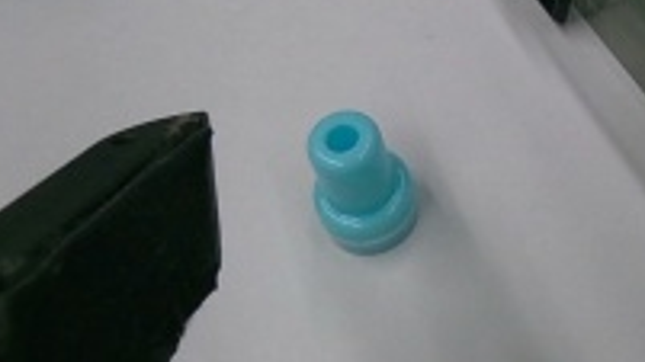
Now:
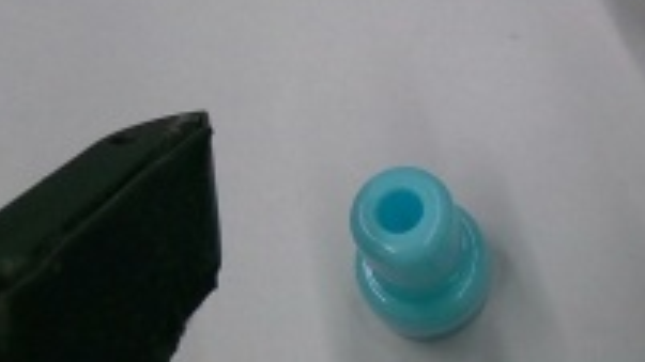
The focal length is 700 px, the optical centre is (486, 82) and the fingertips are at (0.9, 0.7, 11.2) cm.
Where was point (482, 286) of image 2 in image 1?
[411, 206]
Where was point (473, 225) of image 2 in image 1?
[402, 165]
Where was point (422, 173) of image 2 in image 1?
[358, 114]
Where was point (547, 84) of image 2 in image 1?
[456, 69]
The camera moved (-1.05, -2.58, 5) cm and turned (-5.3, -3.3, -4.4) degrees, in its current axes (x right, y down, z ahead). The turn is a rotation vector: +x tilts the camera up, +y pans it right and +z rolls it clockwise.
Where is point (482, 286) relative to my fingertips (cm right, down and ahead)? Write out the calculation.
In image 1: (411, 206)
Lens distortion: small
With the camera's turn undone = (411, 206) rotated by (5.3, 3.3, 4.4) degrees = (446, 135)
Shift in y = 135 − 286 = -151 px
Pixels from centre = 135 − 82 = 53 px
Depth = (focal length × move down − pixels from centre × move ahead) ÷ shift = (700 × (-2.58) − 53 × 5) ÷ (-151) = (-1806 − 265) ÷ (-151) = -2071 ÷ (-151) = 13.7 cm
Right of the camera = (x − centre x) × depth ÷ focal length = (482 − 486) × 13.7 ÷ 700 = -0.1 cm
Down from the camera = (y − centre y) × depth ÷ focal length = (286 − 82) × 13.7 ÷ 700 = 4.0 cm
Offset = (right, down, depth) − fingertips = (-0.1, 4.0, 13.7) − (0.9, 0.7, 11.2) = (-1.0, 3.3, 2.5) cm
If I closed now, would that point be between the fingertips? no
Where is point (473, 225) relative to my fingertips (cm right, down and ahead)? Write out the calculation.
In image 1: (402, 165)
Lens distortion: small
With the camera's turn undone = (402, 165) rotated by (5.3, 3.3, 4.4) degrees = (439, 95)
Shift in y = 95 − 225 = -130 px
Pixels from centre = 95 − 82 = 13 px
Depth = (focal length × move down − pixels from centre × move ahead) ÷ shift = (700 × (-2.58) − 13 × 5) ÷ (-130) = (-1806 − 65) ÷ (-130) = -1871 ÷ (-130) = 14.4 cm
Right of the camera = (x − centre x) × depth ÷ focal length = (473 − 486) × 14.4 ÷ 700 = -0.3 cm
Down from the camera = (y − centre y) × depth ÷ focal length = (225 − 82) × 14.4 ÷ 700 = 2.9 cm
Offset = (right, down, depth) − fingertips = (-0.3, 2.9, 14.4) − (0.9, 0.7, 11.2) = (-1.2, 2.2, 3.2) cm
If I closed now, would that point be between the fingertips? no
